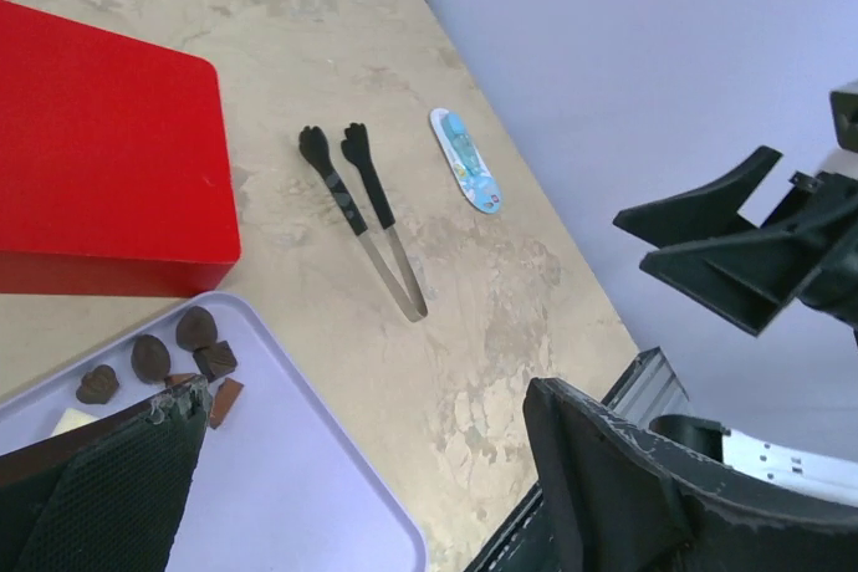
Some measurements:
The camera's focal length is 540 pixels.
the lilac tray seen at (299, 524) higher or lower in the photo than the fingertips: lower
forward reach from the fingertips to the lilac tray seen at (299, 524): 0.071 m
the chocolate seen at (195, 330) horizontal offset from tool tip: 0.156 m left
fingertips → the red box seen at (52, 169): 0.321 m
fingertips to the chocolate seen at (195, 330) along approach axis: 0.179 m
